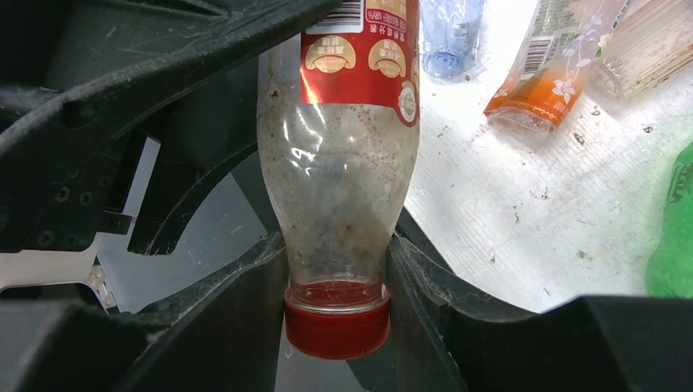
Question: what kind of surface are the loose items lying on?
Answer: a dirty white surface

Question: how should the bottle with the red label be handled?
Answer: grip it gently but firmly so the thin plastic doesn't get crushed or slip.

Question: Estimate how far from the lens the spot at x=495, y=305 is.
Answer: 7.3 centimeters

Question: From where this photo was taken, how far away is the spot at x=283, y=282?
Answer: 12.7 centimeters

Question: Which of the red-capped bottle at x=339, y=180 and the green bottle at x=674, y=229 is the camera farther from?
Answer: The green bottle

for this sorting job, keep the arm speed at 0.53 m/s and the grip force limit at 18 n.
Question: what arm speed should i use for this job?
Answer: keep the arm speed at 0.53 m/s.

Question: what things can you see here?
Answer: several plastic bottles and black gripper parts

